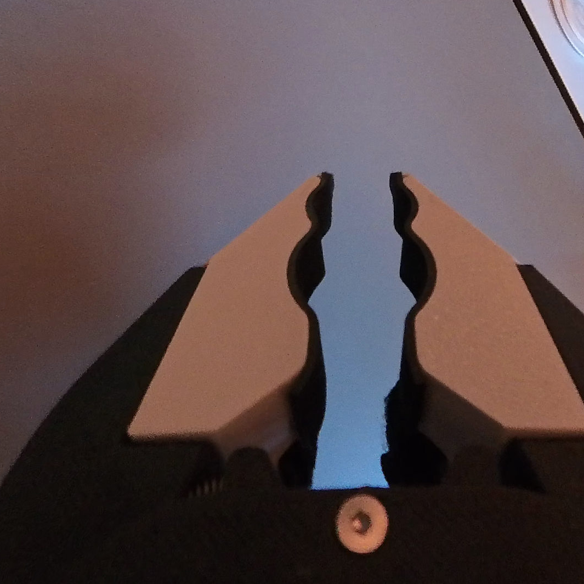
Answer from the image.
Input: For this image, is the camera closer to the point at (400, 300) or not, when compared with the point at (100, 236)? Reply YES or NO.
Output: NO
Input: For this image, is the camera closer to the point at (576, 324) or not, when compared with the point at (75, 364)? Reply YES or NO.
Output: YES
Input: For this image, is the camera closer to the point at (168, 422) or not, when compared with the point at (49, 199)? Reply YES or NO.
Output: YES
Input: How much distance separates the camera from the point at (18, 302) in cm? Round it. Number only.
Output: 14
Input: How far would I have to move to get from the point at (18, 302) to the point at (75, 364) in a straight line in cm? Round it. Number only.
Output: 2
